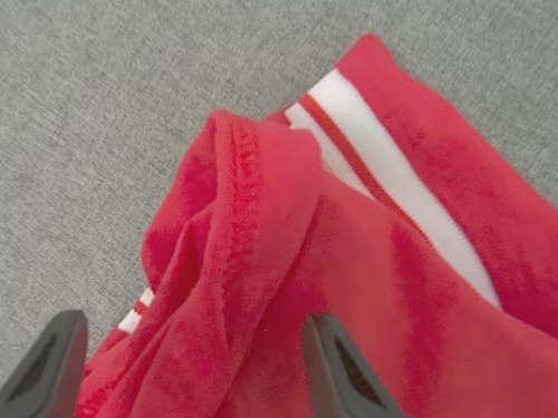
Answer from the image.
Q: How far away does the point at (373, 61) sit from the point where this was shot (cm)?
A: 15.7 cm
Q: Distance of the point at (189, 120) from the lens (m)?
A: 0.177 m
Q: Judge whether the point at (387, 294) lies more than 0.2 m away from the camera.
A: Nope
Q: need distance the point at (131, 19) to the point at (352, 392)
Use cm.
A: 14.6 cm
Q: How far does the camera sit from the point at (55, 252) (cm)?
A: 17.4 cm
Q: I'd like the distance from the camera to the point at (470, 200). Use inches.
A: 6.3 in
